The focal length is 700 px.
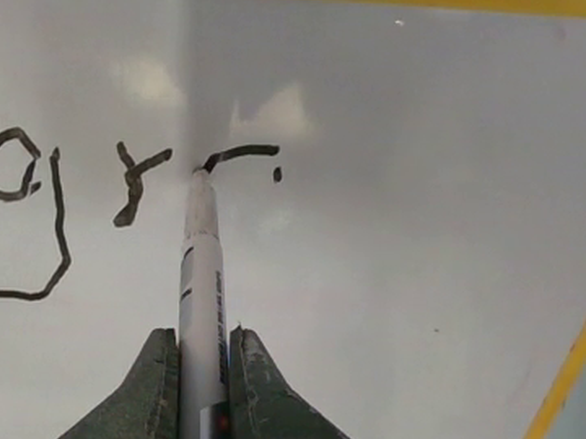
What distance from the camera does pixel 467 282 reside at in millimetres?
218

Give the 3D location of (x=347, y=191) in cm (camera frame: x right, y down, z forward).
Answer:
(1.4, -0.8, 19.7)

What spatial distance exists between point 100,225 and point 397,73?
9.1cm

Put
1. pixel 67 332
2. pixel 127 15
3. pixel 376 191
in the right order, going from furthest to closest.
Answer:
pixel 67 332
pixel 376 191
pixel 127 15

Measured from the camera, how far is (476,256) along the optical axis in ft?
0.699

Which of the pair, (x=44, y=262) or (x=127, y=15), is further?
(x=44, y=262)

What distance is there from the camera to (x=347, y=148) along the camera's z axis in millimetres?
189

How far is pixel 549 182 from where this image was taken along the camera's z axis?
0.199 m

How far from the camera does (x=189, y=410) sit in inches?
4.35

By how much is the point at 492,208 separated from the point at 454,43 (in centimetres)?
5.2

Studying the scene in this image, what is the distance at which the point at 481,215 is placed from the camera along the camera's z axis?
205mm

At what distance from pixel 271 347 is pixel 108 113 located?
0.096 m

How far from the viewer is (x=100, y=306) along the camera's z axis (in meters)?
0.214

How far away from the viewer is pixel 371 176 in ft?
0.638

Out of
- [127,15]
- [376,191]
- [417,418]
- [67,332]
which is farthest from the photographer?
[417,418]

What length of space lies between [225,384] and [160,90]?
0.086 metres

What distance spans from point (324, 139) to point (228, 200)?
3.2 centimetres

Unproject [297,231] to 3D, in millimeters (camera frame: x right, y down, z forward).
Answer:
(1, 4, 203)

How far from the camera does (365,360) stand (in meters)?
0.235

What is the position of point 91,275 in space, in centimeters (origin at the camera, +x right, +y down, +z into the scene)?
(-6.1, 1.7, 20.7)

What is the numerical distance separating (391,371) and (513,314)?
43 millimetres

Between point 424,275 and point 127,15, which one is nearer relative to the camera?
point 127,15

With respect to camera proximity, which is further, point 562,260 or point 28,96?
point 562,260
